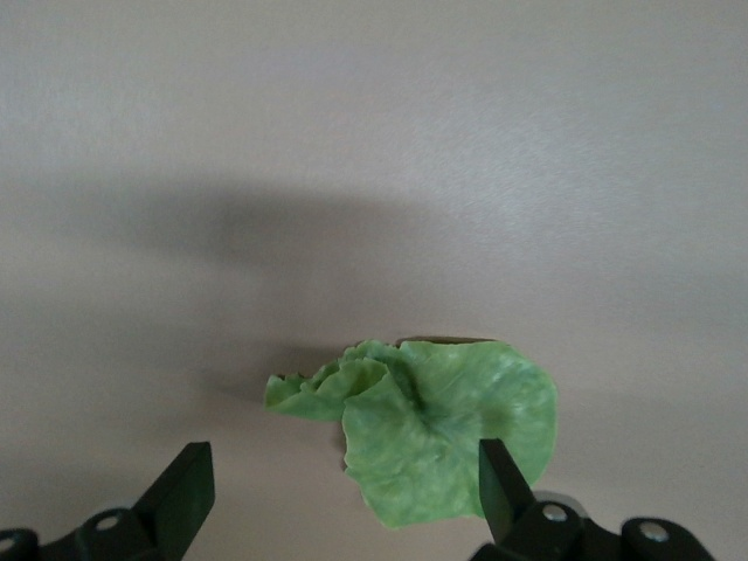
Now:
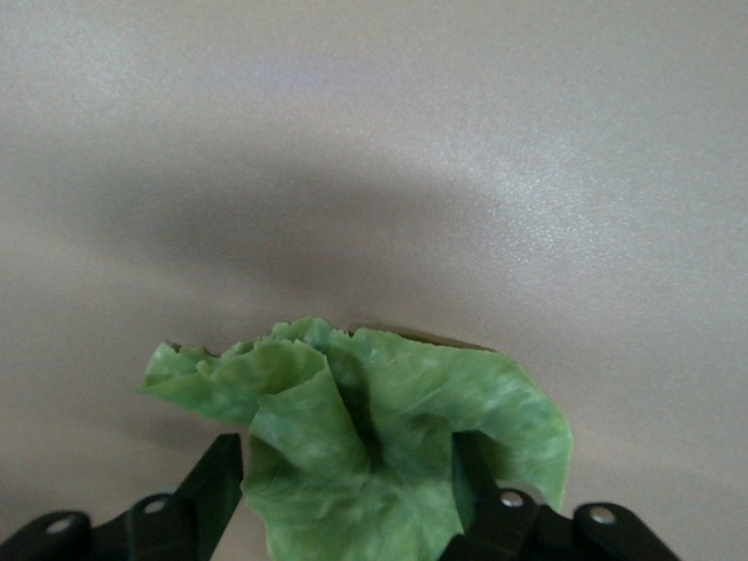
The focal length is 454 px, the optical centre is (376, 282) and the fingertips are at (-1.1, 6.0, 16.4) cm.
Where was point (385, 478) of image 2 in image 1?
[437, 436]
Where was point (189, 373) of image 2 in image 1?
[296, 392]
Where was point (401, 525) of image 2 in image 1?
[453, 467]
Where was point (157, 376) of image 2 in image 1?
[272, 398]
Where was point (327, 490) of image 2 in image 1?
[400, 452]
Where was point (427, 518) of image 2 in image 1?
[469, 459]
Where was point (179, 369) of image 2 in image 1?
[287, 391]
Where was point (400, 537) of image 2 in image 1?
[453, 475]
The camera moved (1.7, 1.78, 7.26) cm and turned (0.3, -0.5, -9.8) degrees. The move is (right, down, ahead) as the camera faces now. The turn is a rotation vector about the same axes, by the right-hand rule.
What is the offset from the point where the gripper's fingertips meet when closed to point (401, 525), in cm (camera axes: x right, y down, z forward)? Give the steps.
Same point in image 1: (453, 467)
Lens distortion: small
Without the rotation = (453, 467) rotated by (-0.3, 0.5, 9.8) degrees = (424, 481)
Disparity in y = 481 - 525 = -44 px
Pixels from centre = 481 - 282 = 199 px
Depth = (focal length * move down - pixels from centre * move ahead) / disparity = (454 * 1.78 - 199 * 7.26) / (-44) = (808.12 - 1444.74) / (-44) = -636.62 / (-44) = 14.5 cm
Right of the camera = (x - centre x) * depth / focal length = (401 - 376) * 14.5 / 454 = 0.8 cm
Down from the camera = (y - centre y) * depth / focal length = (525 - 282) * 14.5 / 454 = 7.8 cm
Offset = (right, down, depth) - fingertips = (0.8, 7.8, 14.5) - (-1.1, 6.0, 16.4) = (1.9, 1.8, -1.9) cm
Would the fingertips close on that exact spot? maybe
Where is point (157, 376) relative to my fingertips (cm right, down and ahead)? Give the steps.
Same point in image 1: (272, 398)
Lens distortion: small
Without the rotation = (272, 398) rotated by (-0.3, 0.5, 9.8) degrees = (258, 381)
Disparity in x = 258 - 157 = 101 px
Pixels from centre = 258 - 376 = -118 px
Depth = (focal length * move right - pixels from centre * move ahead) / disparity = (454 * 1.7 - (-118) * 7.26) / 101 = (771.8 - (-856.68)) / 101 = 1628.48 / 101 = 16.1 cm
Right of the camera = (x - centre x) * depth / focal length = (157 - 376) * 16.1 / 454 = -7.8 cm
Down from the camera = (y - centre y) * depth / focal length = (376 - 282) * 16.1 / 454 = 3.3 cm
Offset = (right, down, depth) - fingertips = (-7.8, 3.3, 16.1) - (-1.1, 6.0, 16.4) = (-6.7, -2.7, -0.3) cm
Would the fingertips close on that exact spot? no
